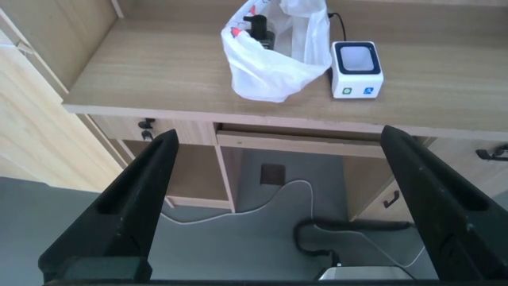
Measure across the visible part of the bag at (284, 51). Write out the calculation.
Physical size ≈ 21.9 cm
Edges: (225, 51), (329, 51)
Size in the image = 329 − 225 = 104 px
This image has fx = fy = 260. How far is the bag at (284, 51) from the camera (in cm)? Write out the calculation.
Depth = focal length × physical size / size in the image = 260 × 21.9 / 104 = 54.8 cm
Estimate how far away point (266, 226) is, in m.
1.136
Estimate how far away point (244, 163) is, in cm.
129.9
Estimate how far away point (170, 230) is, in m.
1.132
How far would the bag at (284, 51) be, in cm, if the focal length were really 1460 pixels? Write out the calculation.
Depth = focal length × physical size / size in the image = 1460 × 21.9 / 104 = 307.4 cm
